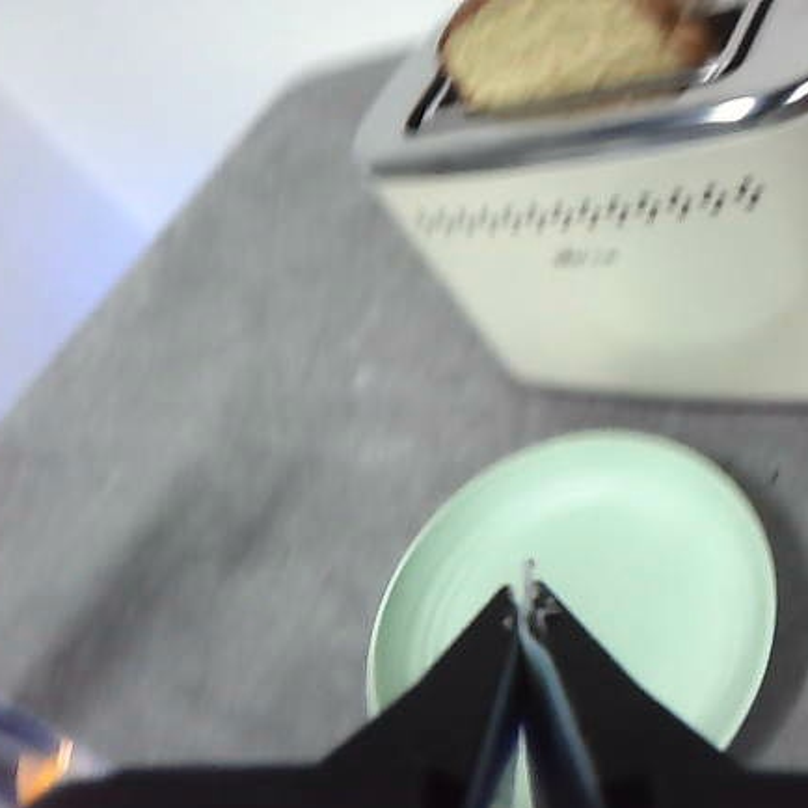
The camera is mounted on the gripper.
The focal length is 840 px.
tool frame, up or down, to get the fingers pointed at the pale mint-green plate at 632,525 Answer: Down.
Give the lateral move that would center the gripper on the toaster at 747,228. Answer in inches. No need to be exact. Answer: 3 in to the right.
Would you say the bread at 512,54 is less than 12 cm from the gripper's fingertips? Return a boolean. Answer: False
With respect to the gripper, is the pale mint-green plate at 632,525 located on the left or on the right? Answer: Right.
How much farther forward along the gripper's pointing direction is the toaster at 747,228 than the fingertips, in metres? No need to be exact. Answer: 0.21 m.
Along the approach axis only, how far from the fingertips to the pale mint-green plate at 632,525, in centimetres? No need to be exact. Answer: 26 cm.
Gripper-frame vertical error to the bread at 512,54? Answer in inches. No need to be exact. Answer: 4 in up.
